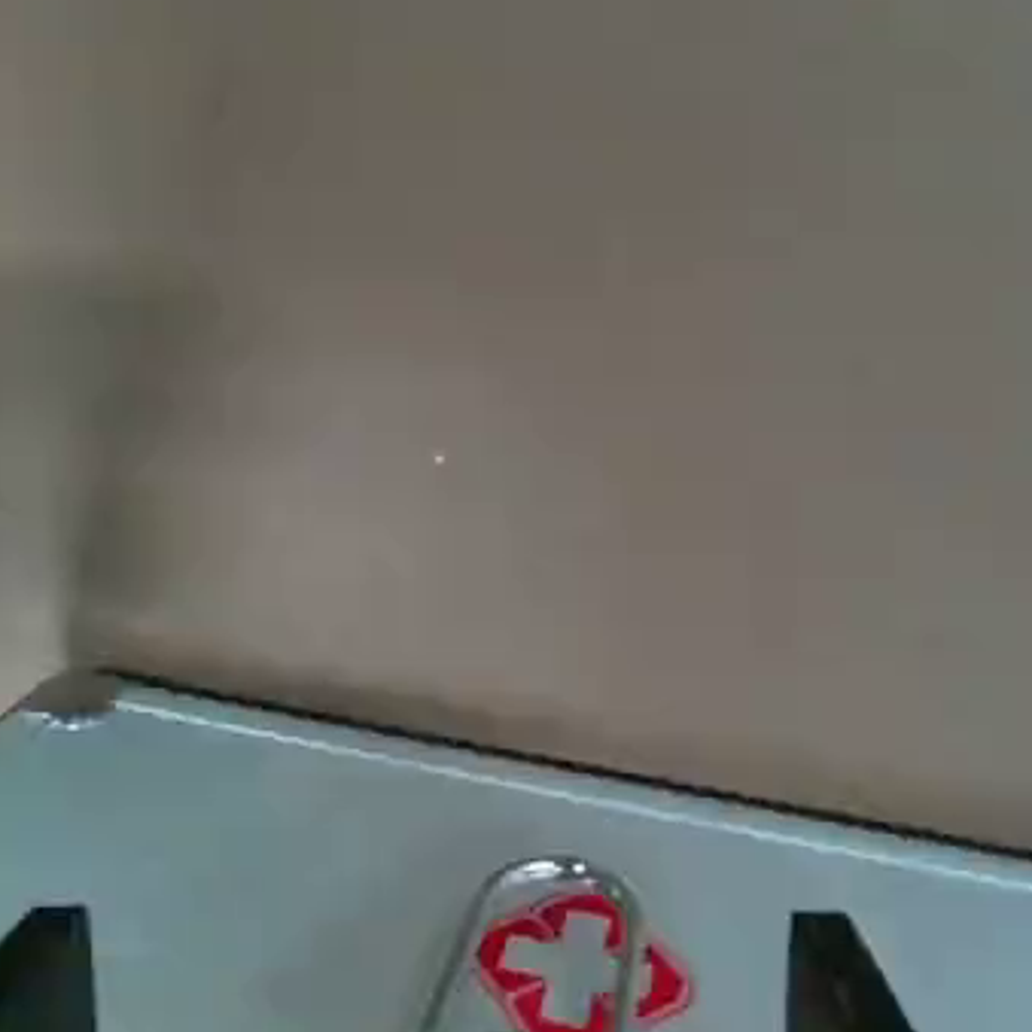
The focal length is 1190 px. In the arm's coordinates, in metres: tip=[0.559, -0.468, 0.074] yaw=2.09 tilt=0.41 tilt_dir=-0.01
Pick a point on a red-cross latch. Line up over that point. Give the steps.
Red-cross latch: pixel (561, 969)
Going straight down, the gripper lands at: (559, 630)
Offset right in the image: about 0.012 m
Offset up in the image: about -0.026 m
Image right, in the arm's axes = (cos(yaw), sin(yaw)) = (cos(2.09), sin(2.09)) = (-0.496, 0.868)
Image up, in the arm's axes = (-sin(yaw), cos(yaw)) = (-0.868, -0.496)
Move = offset right * image right + offset up * image up = 0.012 * (-0.496, 0.868) + (-0.026) * (-0.868, -0.496) = (0.017, 0.023) m
Target = tip + move = (0.559, -0.468) + (0.017, 0.023) = (0.576, -0.445) m
Length of the move = sqrt(0.017^2 + 0.023^2) = 0.029 m
Already lined up (within 0.02 m)? 0.029 >= 0.02, so no
